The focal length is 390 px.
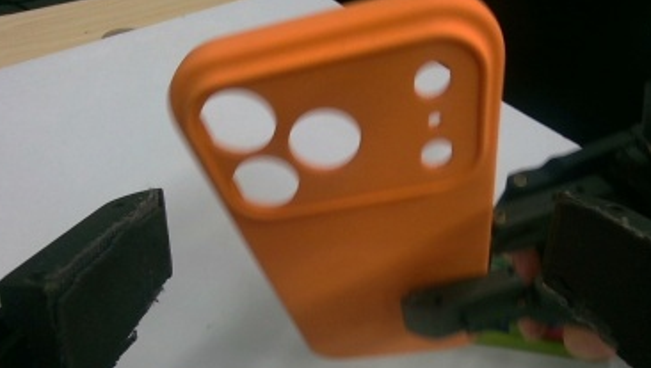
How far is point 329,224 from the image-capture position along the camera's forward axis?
108 millimetres

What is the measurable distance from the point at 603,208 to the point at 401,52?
4.9 centimetres

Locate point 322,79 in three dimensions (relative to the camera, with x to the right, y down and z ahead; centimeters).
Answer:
(-0.1, -2.2, 8.2)

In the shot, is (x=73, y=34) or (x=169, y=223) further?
(x=73, y=34)

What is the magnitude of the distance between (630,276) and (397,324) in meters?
0.09

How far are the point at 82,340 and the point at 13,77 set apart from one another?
29.8cm

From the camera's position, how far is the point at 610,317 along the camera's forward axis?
73 mm

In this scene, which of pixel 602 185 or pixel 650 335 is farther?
pixel 602 185

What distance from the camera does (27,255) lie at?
0.654ft

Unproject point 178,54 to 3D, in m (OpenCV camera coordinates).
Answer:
(-0.128, -0.113, 0.332)

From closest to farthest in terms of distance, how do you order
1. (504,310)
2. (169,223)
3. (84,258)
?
(84,258), (504,310), (169,223)

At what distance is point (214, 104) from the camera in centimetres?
30.7

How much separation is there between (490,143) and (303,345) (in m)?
0.16

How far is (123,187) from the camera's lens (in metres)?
0.24

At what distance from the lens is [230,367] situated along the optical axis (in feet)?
0.63

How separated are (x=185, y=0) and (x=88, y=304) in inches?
17.86

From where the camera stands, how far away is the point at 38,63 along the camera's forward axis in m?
0.28

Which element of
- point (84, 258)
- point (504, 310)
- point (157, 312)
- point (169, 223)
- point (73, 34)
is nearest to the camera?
point (84, 258)

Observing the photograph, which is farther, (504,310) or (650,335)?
(504,310)

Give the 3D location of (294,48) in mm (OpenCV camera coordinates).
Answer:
(-6, -28, 79)

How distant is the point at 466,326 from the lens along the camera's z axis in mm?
134

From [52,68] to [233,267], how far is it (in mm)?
213

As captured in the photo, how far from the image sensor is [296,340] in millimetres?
209
